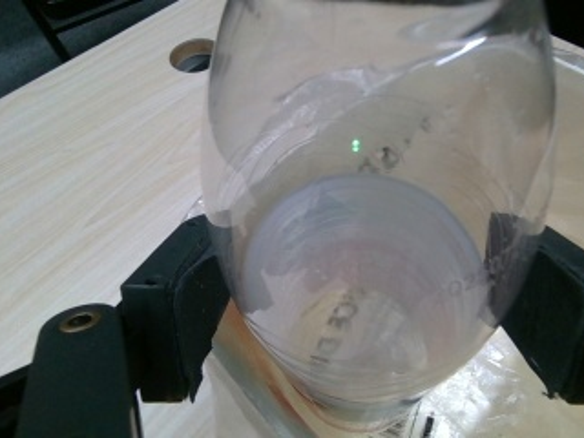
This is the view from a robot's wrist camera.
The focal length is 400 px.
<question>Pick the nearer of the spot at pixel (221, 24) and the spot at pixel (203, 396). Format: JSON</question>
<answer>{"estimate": "spot at pixel (203, 396)"}</answer>
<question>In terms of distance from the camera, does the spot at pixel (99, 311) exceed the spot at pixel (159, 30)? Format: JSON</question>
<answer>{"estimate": false}</answer>
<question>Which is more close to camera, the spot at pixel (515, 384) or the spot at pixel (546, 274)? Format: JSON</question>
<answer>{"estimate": "spot at pixel (546, 274)"}</answer>
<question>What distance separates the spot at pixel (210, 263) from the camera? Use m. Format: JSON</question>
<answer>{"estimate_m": 0.084}</answer>
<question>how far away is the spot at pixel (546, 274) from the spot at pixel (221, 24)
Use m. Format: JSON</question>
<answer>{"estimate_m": 0.412}</answer>
